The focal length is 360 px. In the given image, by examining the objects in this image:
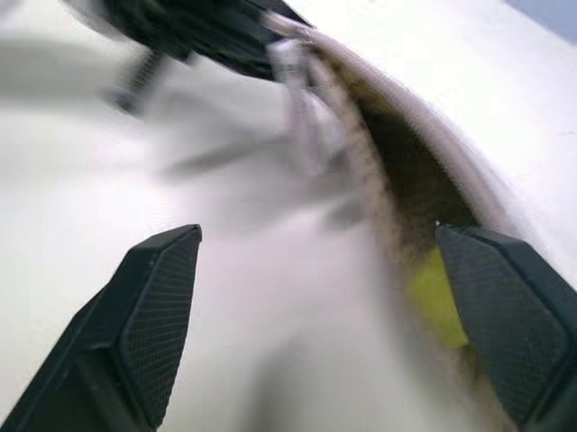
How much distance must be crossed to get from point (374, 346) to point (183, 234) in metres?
0.116

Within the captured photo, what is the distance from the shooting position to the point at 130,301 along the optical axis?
0.062m

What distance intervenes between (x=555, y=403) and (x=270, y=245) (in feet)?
0.469

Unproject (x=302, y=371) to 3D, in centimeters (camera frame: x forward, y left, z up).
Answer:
(15.2, -0.8, -6.7)

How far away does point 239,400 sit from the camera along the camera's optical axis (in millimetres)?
136

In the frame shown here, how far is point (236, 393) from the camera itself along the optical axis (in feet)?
0.451

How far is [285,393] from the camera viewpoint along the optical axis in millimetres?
144

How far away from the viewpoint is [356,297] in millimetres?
180

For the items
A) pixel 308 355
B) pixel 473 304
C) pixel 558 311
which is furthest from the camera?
pixel 308 355

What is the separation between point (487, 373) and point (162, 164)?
0.193 metres

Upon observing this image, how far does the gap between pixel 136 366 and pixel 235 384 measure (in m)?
0.089

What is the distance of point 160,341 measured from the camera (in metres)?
0.070

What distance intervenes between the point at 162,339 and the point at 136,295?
0.014 m

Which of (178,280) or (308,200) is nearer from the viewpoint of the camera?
(178,280)

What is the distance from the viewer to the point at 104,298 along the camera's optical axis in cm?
6.3

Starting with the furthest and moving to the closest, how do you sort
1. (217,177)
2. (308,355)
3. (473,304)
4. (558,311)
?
(217,177) > (308,355) > (473,304) > (558,311)

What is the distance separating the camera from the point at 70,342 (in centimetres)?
5.7

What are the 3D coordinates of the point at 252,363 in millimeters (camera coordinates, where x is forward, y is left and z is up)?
(147, 13, -61)

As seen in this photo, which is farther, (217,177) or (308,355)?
(217,177)

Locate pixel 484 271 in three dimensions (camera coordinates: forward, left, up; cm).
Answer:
(7.6, -4.3, -1.2)

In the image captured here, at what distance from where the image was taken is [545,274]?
0.067 m

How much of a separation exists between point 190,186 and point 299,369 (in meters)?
0.118
